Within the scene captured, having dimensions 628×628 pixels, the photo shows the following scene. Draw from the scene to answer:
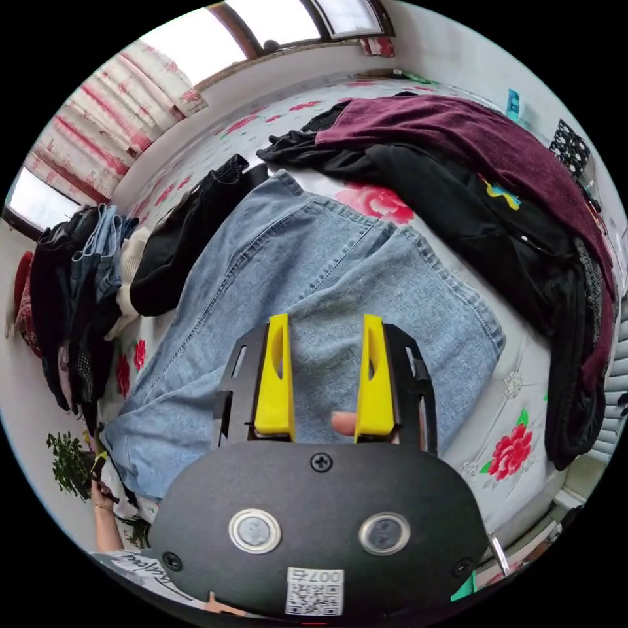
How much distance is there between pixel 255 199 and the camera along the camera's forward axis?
0.230 meters

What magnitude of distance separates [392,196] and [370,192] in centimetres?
3.4

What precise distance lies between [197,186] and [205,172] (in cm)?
30.7

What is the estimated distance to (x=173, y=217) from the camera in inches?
11.84

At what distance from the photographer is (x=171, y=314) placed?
0.292m

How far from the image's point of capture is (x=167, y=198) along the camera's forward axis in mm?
513

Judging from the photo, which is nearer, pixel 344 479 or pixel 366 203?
pixel 344 479

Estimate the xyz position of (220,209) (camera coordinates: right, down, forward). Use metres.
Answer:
(-0.155, -0.181, 0.248)

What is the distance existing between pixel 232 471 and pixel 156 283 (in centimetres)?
35.1

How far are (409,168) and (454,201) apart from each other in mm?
82

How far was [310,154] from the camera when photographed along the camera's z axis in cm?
26.4

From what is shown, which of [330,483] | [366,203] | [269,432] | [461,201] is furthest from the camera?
[366,203]

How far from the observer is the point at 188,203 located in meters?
0.298

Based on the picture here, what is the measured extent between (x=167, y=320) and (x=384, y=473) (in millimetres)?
404

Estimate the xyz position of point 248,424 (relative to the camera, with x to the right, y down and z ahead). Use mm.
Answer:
(-26, 40, 62)

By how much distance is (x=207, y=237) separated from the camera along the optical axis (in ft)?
0.849

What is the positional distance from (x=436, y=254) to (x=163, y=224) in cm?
51.3

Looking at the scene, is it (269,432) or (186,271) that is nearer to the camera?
(269,432)

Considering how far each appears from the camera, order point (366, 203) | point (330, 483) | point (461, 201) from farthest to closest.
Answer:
point (366, 203), point (461, 201), point (330, 483)

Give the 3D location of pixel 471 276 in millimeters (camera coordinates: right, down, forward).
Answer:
(188, -52, 170)

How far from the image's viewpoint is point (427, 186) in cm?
18.2

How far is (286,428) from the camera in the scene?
6.1cm
